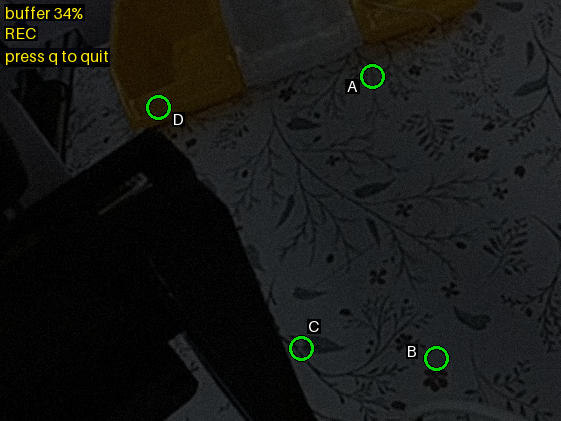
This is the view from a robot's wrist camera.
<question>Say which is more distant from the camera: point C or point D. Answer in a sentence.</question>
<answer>For point C versus point D, the deeper object is point D.</answer>
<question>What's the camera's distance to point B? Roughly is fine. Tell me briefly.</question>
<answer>The scene depth at point B is 42 cm.</answer>
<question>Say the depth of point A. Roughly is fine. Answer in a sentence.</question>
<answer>The range from the camera to point A is 62 cm.</answer>
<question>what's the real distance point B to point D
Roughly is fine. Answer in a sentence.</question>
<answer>The Euclidean distance from point B to point D measures 36 cm.</answer>
